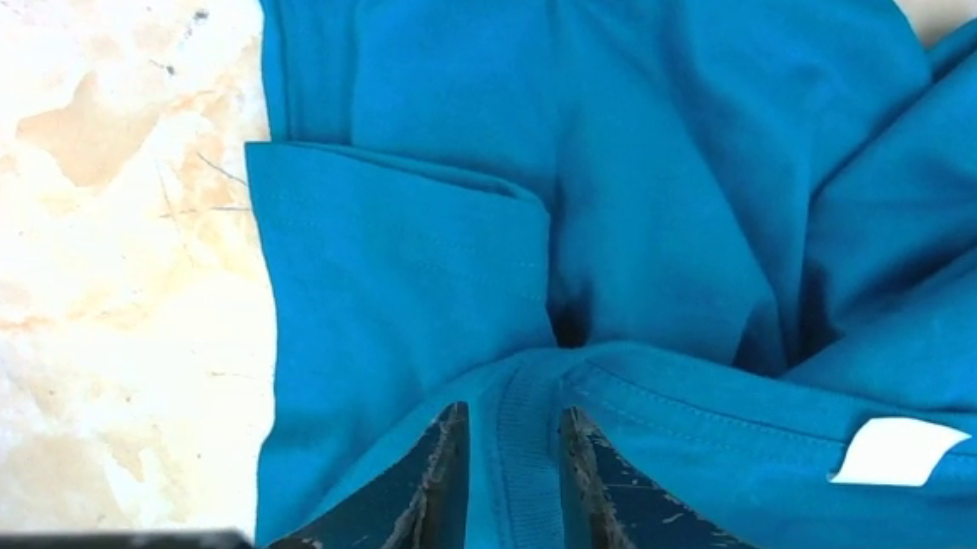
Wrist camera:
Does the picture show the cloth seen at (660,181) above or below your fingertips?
Above

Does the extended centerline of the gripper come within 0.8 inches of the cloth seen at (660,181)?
No

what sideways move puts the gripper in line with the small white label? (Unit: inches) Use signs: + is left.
-3.6

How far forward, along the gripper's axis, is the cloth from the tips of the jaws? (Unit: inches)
2.5

